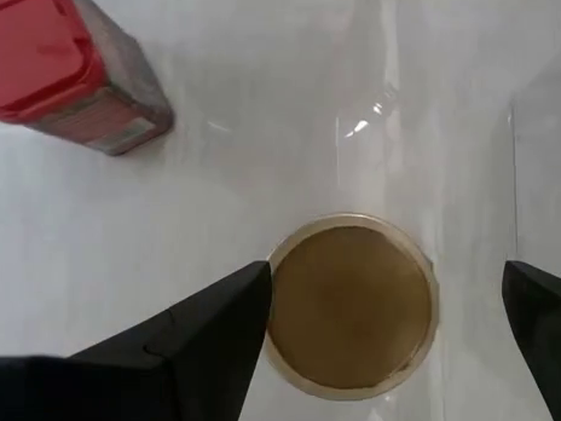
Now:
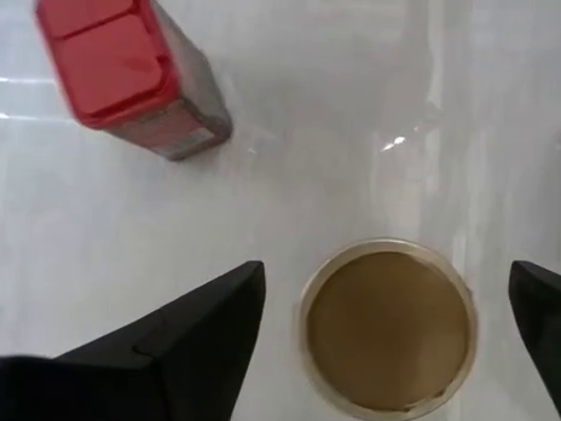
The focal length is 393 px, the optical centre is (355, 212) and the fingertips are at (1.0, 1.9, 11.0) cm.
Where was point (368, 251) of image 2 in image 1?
[326, 226]
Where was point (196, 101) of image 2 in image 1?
[128, 88]
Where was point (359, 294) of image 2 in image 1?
[319, 271]
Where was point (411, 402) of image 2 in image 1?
[377, 377]
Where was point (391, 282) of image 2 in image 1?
[351, 258]
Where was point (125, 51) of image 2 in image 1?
[38, 35]
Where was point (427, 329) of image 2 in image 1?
[389, 303]
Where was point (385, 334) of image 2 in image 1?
[345, 311]
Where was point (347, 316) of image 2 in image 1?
[306, 294]
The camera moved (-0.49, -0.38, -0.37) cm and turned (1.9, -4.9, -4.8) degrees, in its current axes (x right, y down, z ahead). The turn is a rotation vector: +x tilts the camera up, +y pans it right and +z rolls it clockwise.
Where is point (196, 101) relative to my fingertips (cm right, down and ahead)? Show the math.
In image 1: (128, 88)
Lens distortion: small, but the shift is too small to rely on once the turn is undone
Depth by eye: about 19.0 cm
Right of the camera = (x - centre x) * depth / focal length = (196 - 355) * 19.0 / 393 = -7.7 cm
Down from the camera = (y - centre y) * depth / focal length = (101 - 212) * 19.0 / 393 = -5.4 cm
From the fingertips = (right, down, depth) - fingertips = (-7.7, -5.4, 19.0) - (1.0, 1.9, 11.0) = (-8.7, -7.3, 8.0) cm
Between the fingers? no
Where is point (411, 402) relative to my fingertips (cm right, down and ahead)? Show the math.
In image 1: (377, 377)
Lens distortion: small
With the camera's turn undone = (377, 377) rotated by (-1.9, 4.9, 4.8) degrees = (397, 396)
Shift in x = 397 - 411 = -14 px
Pixels from centre = 397 - 355 = 42 px
Depth = (focal length * move right - pixels from centre * move ahead) / shift = (393 * (-0.49) - 42 * (-0.37)) / (-14) = (-192.57 - (-15.54)) / (-14) = -177.03 / (-14) = 12.6 cm
Right of the camera = (x - centre x) * depth / focal length = (411 - 355) * 12.6 / 393 = 1.8 cm
Down from the camera = (y - centre y) * depth / focal length = (402 - 212) * 12.6 / 393 = 6.1 cm
From the fingertips = (right, down, depth) - fingertips = (1.8, 6.1, 12.6) - (1.0, 1.9, 11.0) = (0.8, 4.2, 1.6) cm
Between the fingers? no
